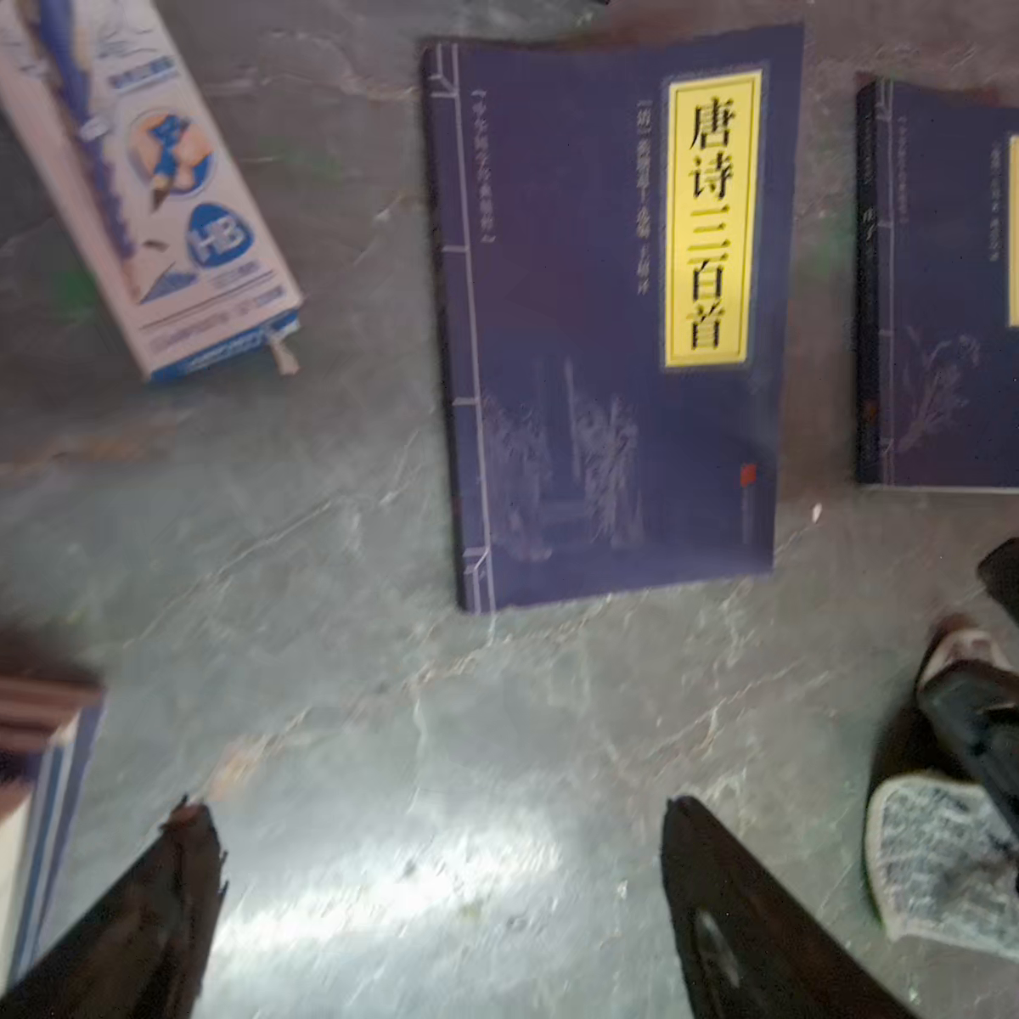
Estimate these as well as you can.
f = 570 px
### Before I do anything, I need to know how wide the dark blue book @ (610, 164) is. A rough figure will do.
13 centimeters

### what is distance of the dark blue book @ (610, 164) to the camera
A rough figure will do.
21 centimeters

